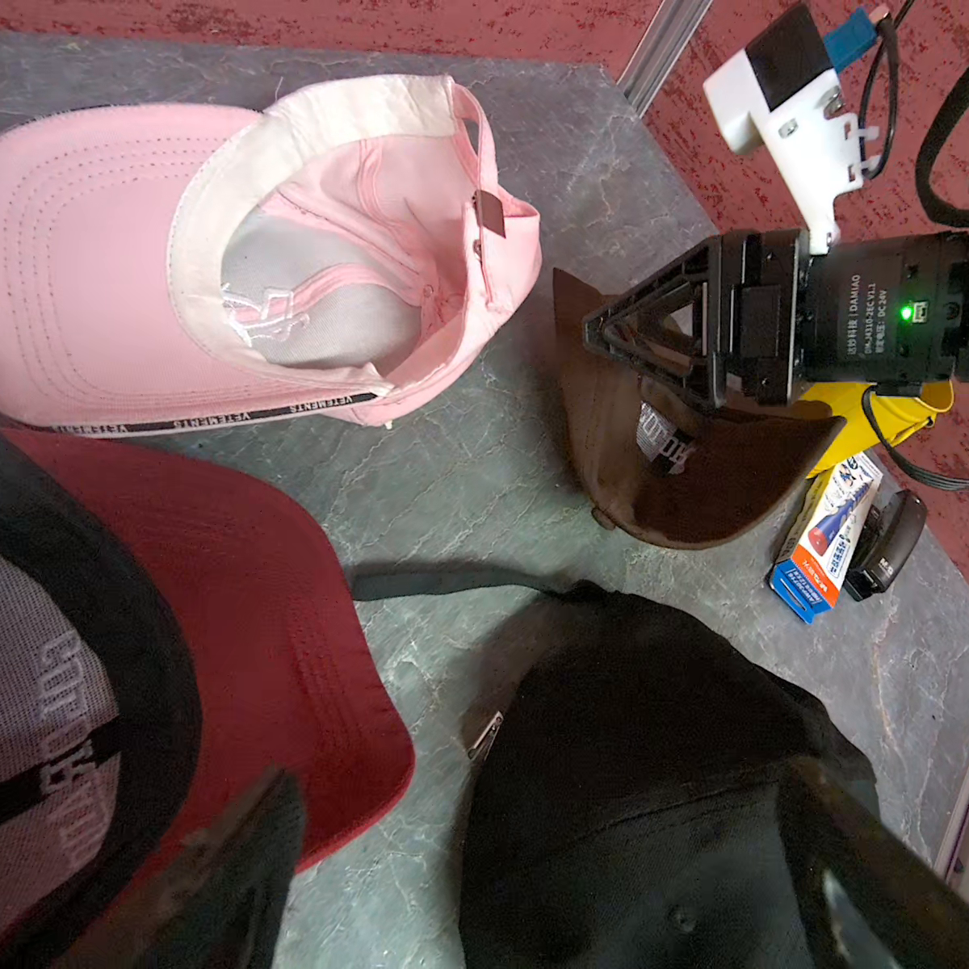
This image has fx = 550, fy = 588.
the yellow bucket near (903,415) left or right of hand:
right
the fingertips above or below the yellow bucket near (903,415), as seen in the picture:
below
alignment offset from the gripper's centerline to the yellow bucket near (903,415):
26.8 centimeters right / 5.2 centimeters down
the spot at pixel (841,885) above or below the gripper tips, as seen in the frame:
below
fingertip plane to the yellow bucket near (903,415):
31.6 centimeters
